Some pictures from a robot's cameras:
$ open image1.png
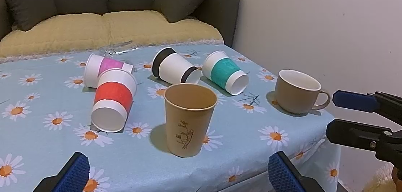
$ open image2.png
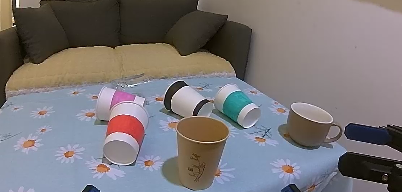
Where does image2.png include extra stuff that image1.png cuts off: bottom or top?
Top
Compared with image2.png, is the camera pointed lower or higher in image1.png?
Lower
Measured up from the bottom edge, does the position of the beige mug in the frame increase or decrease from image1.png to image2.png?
Decrease
